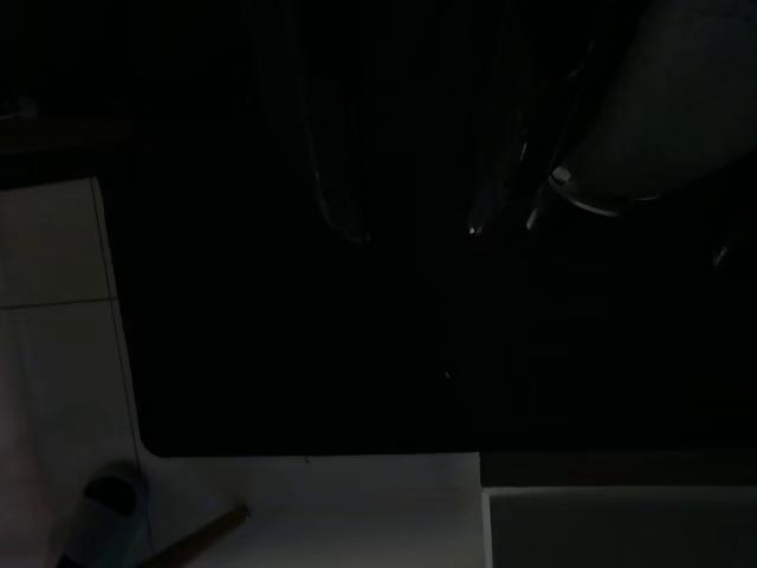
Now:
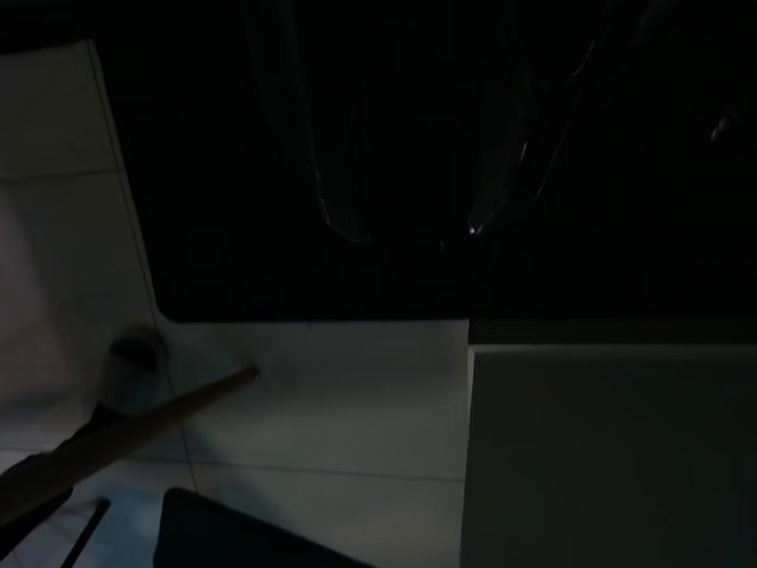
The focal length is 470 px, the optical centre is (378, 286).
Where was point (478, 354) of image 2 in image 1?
[493, 498]
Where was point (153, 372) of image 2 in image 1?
[130, 515]
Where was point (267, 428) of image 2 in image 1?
out of view
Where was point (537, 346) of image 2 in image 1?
[559, 486]
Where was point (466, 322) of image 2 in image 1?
[477, 455]
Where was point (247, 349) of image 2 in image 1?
[237, 487]
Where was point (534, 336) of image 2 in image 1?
[553, 474]
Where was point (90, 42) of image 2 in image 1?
[94, 179]
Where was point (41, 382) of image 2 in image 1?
[1, 528]
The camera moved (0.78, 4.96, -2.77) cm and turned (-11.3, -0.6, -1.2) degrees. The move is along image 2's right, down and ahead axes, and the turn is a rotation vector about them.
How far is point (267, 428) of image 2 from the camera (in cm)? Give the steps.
In image 1: out of view, so can't triangulate
Depth ≈ 82.1 cm
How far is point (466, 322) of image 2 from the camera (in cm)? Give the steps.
In image 1: (477, 455)
Lens distortion: small
Without the rotation = (477, 455) rotated by (11.3, 0.6, 1.2) degrees = (475, 358)
Shift in y = 358 - 322 = 36 px
Pixels from centre = 358 - 286 = 72 px
Depth = (focal length * move down - pixels from centre * move ahead) / shift = (470 * 4.96 - 72 * (-2.77)) / 36 = (2331.2 - (-199.44)) / 36 = 2530.64 / 36 = 70.3 cm
